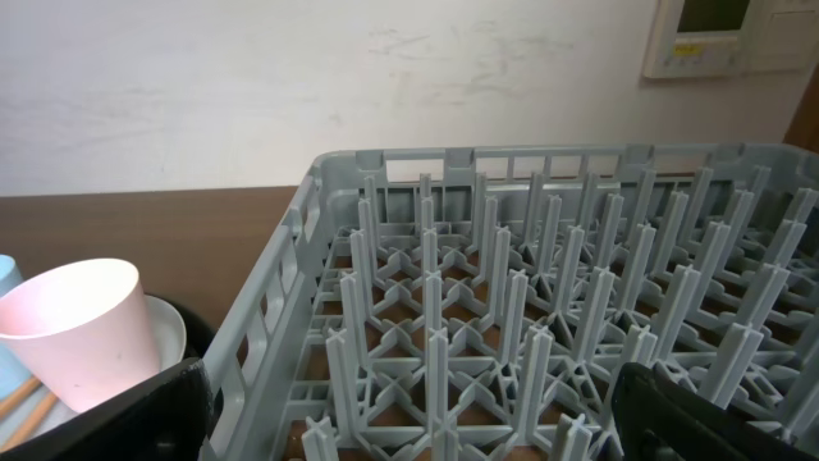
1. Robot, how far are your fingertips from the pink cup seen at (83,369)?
9.8 in
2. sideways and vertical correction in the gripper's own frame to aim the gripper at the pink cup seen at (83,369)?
7.6 in left, then 4.2 in down
